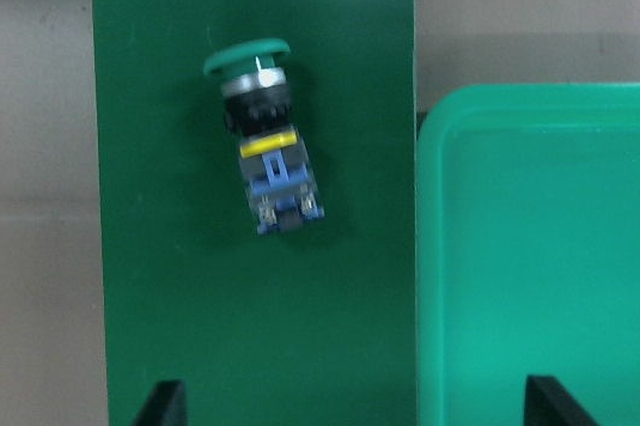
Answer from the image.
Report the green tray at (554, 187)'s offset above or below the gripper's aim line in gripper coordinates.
Up 1.7 inches.
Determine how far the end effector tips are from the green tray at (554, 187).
9.2 inches.
